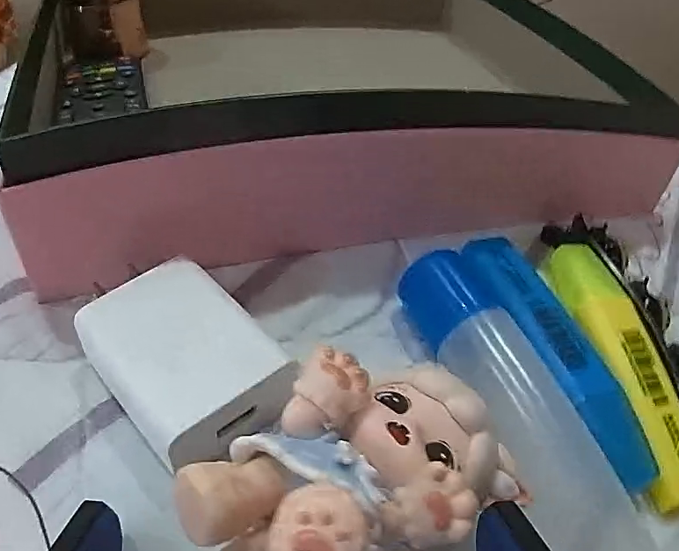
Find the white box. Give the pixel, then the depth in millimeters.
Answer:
(185, 347), 128 millimeters

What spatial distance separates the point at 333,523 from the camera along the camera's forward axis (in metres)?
0.08

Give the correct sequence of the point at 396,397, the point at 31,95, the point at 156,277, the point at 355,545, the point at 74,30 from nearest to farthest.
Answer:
1. the point at 355,545
2. the point at 396,397
3. the point at 156,277
4. the point at 31,95
5. the point at 74,30

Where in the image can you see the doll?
[352,461]

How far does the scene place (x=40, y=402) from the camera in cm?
12.8

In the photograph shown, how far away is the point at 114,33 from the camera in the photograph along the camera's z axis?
0.858 feet

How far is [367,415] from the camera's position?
10.0 centimetres

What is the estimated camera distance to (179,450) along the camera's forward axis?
4.47 inches

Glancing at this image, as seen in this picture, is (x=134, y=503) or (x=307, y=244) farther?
(x=307, y=244)

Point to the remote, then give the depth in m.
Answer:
[101, 92], 0.219 m

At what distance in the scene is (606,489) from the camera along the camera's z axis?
12.7 centimetres

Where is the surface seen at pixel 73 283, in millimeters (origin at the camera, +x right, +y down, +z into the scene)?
(-83, 0, 156)

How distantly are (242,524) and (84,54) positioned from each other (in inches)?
10.67

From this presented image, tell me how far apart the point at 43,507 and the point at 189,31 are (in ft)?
0.98

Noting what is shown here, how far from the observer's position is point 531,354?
0.476ft

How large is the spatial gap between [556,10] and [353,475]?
1686mm

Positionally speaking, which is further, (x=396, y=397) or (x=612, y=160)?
(x=612, y=160)

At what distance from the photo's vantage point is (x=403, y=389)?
0.11 m

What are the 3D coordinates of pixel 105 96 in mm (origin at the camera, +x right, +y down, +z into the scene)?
(-102, -84, 219)

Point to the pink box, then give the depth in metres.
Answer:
(334, 198), 0.174 metres

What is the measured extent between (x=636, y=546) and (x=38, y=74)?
0.869 feet

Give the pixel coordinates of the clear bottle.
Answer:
[510,382]
